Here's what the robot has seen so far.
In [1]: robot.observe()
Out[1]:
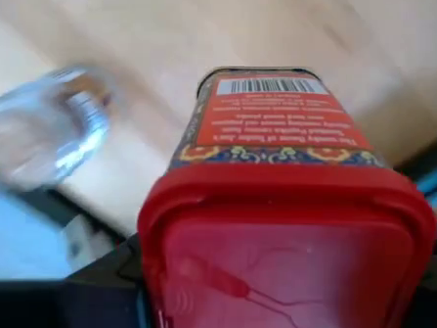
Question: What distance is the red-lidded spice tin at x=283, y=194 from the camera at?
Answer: 4.6 centimetres.

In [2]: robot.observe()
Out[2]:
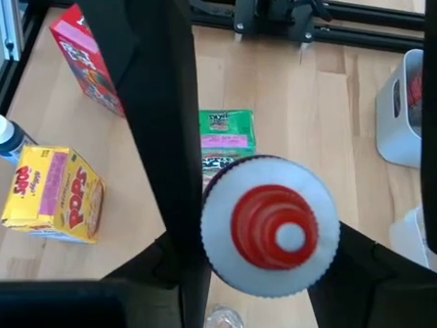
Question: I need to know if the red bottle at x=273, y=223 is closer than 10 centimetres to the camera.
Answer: Yes.

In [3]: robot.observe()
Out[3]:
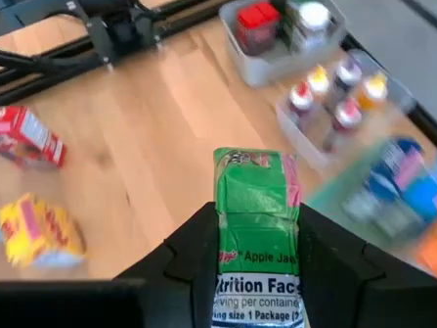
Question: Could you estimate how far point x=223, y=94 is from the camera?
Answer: 58.1 centimetres.

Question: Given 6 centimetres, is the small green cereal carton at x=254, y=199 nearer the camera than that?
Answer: No.

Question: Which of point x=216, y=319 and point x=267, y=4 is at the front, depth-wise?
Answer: Point x=216, y=319.

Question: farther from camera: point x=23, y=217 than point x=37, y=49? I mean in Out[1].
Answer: Yes.

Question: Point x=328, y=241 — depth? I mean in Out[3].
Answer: 7.5 centimetres.

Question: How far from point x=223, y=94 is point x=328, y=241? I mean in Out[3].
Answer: 52.7 centimetres.

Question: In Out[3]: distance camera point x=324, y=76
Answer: 45.4 centimetres.

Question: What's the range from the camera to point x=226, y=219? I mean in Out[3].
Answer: 9.5 centimetres.

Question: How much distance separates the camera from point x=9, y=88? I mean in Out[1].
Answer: 17.5 centimetres.

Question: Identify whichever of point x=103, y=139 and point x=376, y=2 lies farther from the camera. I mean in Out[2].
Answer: Point x=376, y=2.

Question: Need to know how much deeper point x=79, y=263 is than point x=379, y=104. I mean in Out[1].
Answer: 5.0 centimetres.

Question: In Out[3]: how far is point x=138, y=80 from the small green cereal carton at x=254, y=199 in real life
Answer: 56.5 centimetres.

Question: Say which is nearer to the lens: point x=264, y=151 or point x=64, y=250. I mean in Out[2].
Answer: Point x=64, y=250.

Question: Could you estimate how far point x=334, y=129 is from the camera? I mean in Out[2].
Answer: 45.0 centimetres.

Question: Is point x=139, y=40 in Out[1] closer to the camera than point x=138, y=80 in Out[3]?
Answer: Yes.

